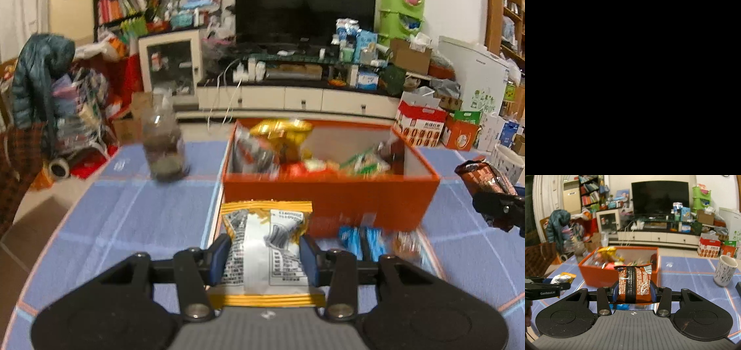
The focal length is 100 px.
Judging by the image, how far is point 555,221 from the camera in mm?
1004

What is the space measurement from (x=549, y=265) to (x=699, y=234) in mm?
2274

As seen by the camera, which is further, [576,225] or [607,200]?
[607,200]

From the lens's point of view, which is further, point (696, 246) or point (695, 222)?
point (696, 246)

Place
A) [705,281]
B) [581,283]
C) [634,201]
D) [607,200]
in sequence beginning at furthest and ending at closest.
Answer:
[607,200] → [634,201] → [581,283] → [705,281]

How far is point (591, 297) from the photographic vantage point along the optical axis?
0.284ft

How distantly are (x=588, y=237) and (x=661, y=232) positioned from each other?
1.302m

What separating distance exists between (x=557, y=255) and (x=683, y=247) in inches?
81.90

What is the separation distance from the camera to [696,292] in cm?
30.4

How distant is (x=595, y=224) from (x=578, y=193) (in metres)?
1.078

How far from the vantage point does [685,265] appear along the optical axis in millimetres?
458

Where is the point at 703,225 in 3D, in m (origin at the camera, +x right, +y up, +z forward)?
(1.066, 0.537, 1.243)

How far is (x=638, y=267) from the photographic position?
0.473 feet

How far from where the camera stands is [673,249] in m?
1.516

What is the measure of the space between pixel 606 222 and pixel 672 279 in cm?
177.4

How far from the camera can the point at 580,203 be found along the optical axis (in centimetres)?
186.4

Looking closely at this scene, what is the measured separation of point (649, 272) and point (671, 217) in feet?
5.146

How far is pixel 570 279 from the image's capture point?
0.209 meters

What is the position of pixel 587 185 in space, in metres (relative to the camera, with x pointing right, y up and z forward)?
(-1.065, 1.656, 1.604)

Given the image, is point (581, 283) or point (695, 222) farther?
point (695, 222)

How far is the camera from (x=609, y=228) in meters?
1.833

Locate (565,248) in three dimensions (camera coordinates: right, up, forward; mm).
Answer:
(-1108, 172, 1310)

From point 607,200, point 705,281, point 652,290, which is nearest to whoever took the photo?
point 652,290
